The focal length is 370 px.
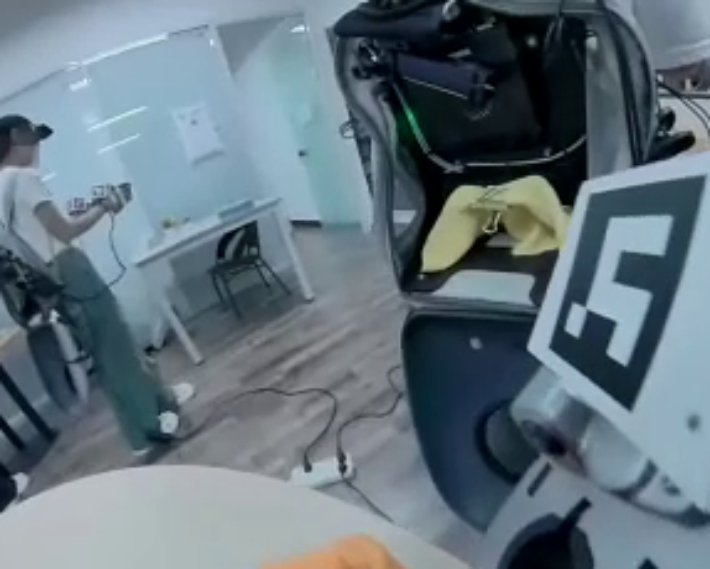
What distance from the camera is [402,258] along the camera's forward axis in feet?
1.671

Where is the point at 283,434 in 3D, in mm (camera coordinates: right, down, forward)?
(-309, 607, 1452)

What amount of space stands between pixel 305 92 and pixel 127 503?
14.198ft

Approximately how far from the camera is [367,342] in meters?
1.949

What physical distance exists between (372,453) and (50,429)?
243.1 centimetres

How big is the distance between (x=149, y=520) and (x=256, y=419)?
1443mm

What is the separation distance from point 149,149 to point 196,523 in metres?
3.451

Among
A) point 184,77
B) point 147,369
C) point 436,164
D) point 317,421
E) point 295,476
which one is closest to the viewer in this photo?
point 436,164

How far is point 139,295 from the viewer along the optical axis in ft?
10.003

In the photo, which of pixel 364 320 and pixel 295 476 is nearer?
pixel 295 476

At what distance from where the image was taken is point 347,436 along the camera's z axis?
1.328 m

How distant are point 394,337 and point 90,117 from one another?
2.971 meters

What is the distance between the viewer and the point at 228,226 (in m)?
2.358

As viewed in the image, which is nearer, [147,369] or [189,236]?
[147,369]

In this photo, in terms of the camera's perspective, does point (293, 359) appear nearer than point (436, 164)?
No

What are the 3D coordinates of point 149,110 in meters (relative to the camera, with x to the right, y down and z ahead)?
(-1.678, -1.510, 2.970)

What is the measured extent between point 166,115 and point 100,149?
1.984ft

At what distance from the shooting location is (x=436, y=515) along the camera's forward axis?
910 millimetres

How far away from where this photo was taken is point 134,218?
2998 mm

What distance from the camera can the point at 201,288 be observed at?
3.236 m

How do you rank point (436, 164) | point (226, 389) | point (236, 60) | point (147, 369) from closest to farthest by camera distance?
point (436, 164)
point (147, 369)
point (226, 389)
point (236, 60)

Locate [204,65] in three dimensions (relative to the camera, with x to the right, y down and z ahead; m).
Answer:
(-1.295, -1.945, 3.139)

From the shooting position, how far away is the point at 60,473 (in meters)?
1.647
